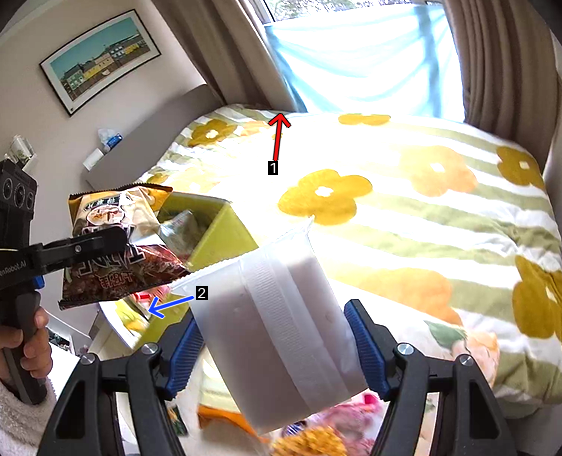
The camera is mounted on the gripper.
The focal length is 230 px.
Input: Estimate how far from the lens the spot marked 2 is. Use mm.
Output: 385
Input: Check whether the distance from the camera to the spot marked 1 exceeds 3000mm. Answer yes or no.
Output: no
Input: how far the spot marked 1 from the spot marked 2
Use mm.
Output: 1365
